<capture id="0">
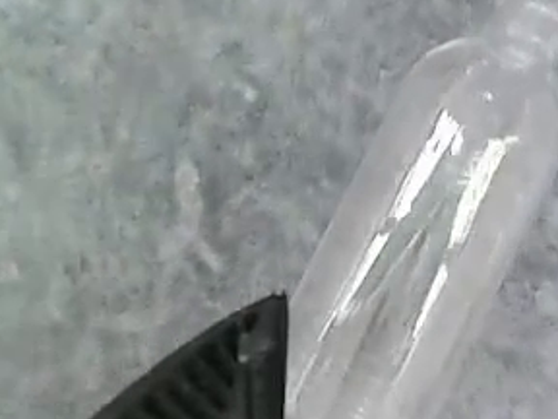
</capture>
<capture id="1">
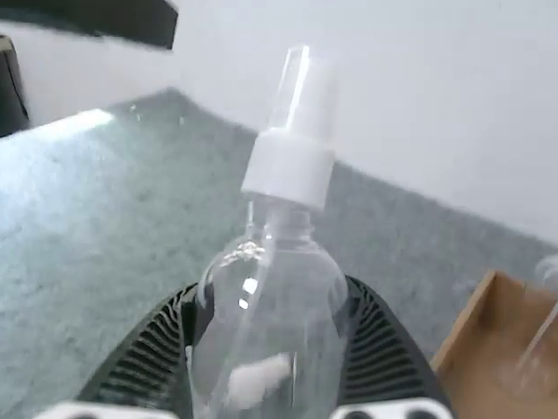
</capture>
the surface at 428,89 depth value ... 0.505 meters
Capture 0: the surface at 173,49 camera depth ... 0.210 meters
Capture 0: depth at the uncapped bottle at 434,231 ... 0.228 meters
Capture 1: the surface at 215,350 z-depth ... 0.108 meters
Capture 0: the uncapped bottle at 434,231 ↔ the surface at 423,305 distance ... 0.020 meters
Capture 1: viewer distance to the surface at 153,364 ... 0.089 meters
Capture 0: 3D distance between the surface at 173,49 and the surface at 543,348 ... 0.129 meters
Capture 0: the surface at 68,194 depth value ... 0.211 meters
